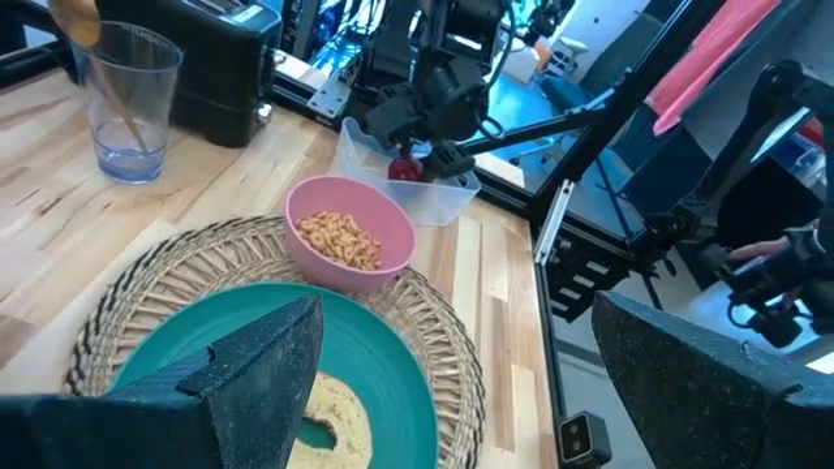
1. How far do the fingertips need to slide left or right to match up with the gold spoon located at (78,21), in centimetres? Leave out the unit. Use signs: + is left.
28
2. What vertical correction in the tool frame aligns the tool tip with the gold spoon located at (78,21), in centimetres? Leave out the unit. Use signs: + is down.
-10
